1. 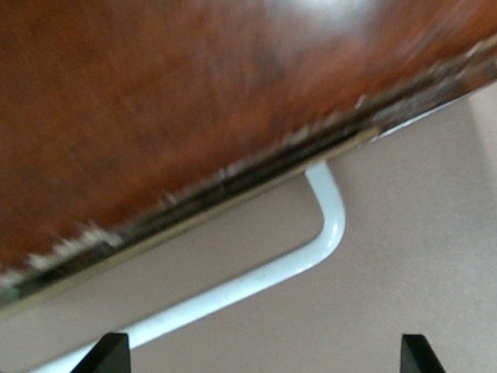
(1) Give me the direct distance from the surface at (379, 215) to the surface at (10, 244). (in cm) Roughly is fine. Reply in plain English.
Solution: It's about 23 centimeters.
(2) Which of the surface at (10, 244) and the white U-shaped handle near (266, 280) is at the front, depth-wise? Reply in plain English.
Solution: Going with the surface at (10, 244).
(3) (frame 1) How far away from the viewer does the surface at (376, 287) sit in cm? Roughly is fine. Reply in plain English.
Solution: It's 30 centimeters away.
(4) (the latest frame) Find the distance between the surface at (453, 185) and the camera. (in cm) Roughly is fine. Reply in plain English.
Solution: The depth is 28 centimeters.
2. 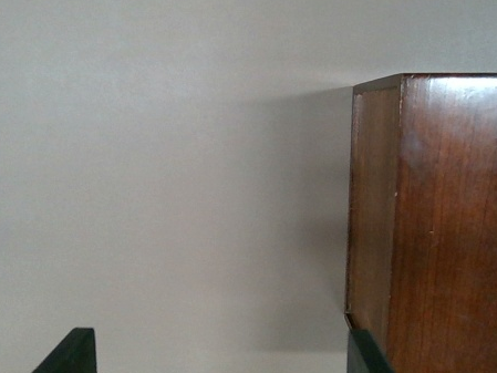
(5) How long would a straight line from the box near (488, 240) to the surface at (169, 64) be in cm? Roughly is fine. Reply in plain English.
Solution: Just about 45 centimeters.
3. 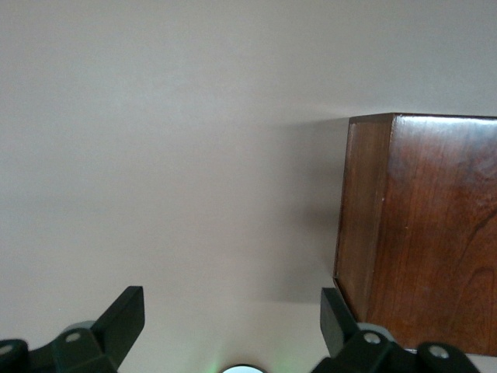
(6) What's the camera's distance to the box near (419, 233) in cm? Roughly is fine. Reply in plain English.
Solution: I'd say 41 centimeters.
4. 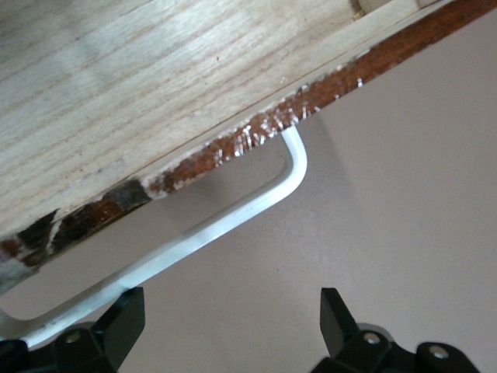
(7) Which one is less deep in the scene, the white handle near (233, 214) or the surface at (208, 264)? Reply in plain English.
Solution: The white handle near (233, 214), by the look of it.
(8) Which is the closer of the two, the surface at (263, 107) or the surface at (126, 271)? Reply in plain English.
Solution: Closer: the surface at (263, 107)
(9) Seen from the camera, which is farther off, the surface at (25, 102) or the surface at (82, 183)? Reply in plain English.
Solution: The surface at (25, 102).
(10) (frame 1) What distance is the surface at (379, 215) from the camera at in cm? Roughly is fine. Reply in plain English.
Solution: 30 centimeters from the camera.
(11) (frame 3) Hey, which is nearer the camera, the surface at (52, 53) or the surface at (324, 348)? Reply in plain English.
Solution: Going with the surface at (52, 53).
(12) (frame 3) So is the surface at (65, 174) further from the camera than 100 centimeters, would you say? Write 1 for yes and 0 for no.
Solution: 0
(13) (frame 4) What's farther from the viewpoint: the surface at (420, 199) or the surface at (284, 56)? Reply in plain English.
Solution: It would be the surface at (420, 199).
